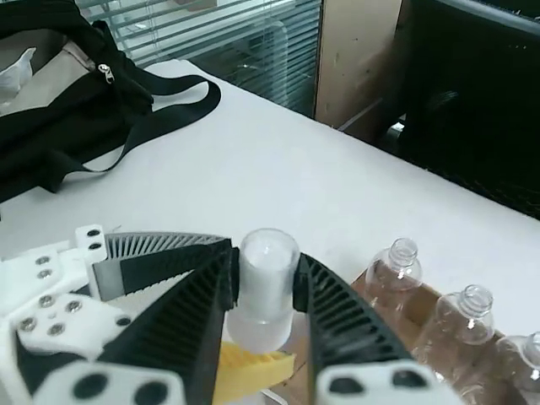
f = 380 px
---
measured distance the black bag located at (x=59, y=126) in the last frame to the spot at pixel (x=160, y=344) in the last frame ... 48.7 cm
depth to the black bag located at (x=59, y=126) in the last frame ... 48.3 cm
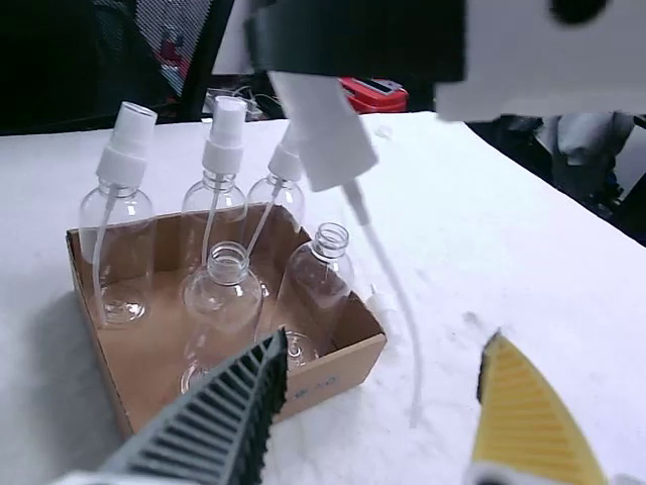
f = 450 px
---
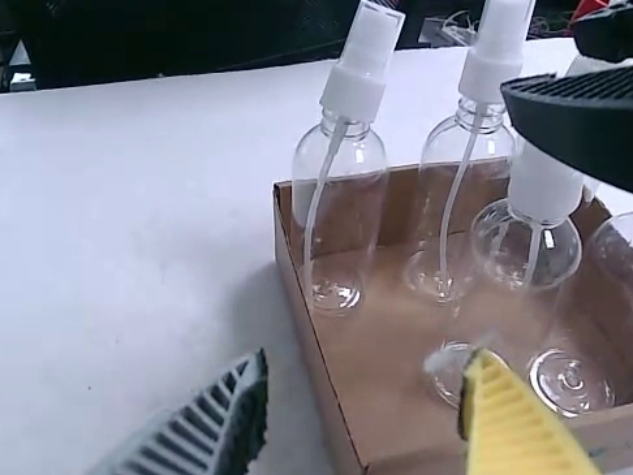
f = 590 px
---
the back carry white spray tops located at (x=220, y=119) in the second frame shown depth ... 27.1 cm
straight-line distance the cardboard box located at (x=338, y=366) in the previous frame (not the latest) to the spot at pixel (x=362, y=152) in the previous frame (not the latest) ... 18.7 cm
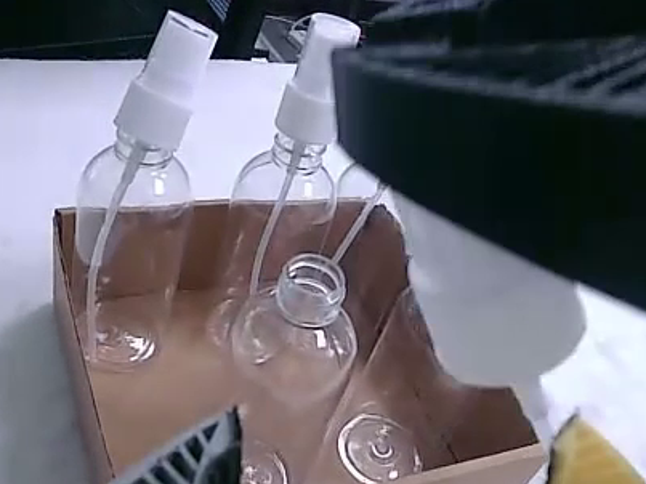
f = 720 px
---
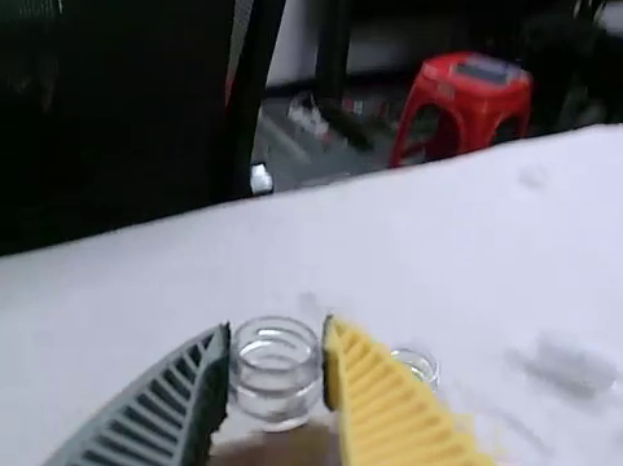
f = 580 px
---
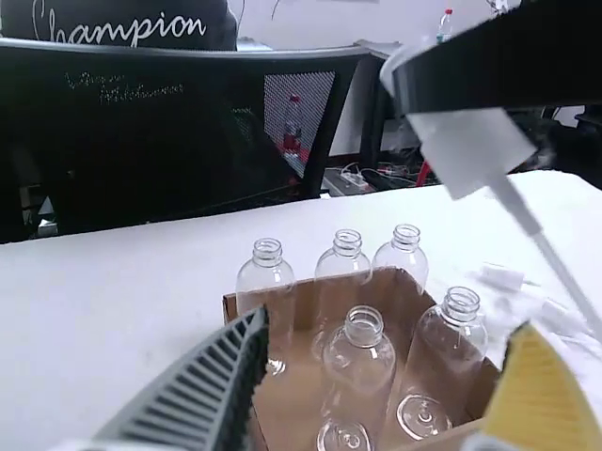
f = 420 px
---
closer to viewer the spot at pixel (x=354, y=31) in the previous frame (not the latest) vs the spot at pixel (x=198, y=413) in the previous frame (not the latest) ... the spot at pixel (x=198, y=413) in the previous frame (not the latest)
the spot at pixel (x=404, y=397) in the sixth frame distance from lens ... 29.9 cm
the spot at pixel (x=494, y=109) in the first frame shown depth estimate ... 54.2 cm
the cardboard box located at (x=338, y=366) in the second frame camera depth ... 28.3 cm
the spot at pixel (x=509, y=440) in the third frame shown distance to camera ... 10.0 cm
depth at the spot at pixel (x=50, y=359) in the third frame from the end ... 31.7 cm
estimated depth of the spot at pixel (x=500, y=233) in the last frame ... 52.0 cm
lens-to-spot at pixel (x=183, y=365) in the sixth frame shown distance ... 9.4 cm
